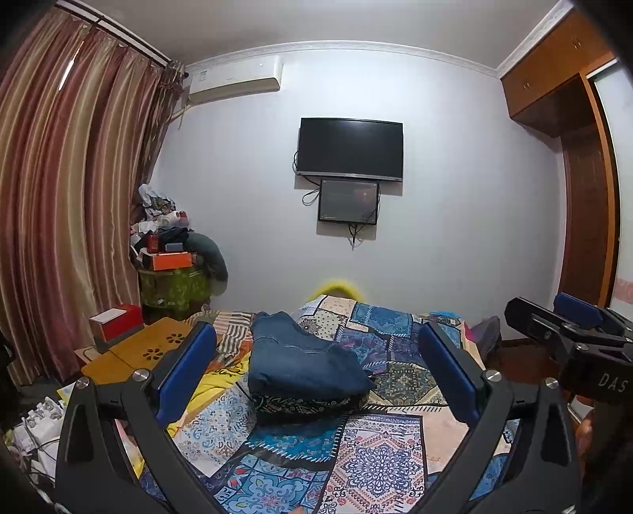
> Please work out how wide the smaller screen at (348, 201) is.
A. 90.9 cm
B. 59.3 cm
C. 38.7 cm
C. 38.7 cm
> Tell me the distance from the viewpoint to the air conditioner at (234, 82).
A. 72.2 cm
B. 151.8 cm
B. 151.8 cm
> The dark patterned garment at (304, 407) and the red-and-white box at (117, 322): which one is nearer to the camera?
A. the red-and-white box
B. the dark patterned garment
B. the dark patterned garment
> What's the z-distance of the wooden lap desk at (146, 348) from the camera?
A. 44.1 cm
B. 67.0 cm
B. 67.0 cm
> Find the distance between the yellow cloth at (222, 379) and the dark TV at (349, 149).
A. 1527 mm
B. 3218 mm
A. 1527 mm
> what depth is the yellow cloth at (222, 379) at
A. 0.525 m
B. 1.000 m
A. 0.525 m
